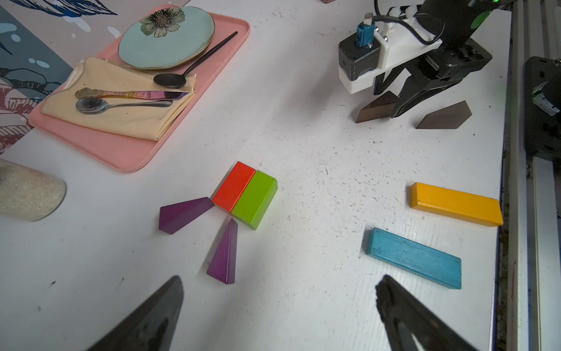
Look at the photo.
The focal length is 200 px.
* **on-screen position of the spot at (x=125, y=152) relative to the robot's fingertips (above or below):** above
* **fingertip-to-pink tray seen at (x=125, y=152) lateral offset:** 9.6 in to the left
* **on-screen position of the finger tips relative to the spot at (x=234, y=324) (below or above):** above
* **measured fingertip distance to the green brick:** 5.7 in
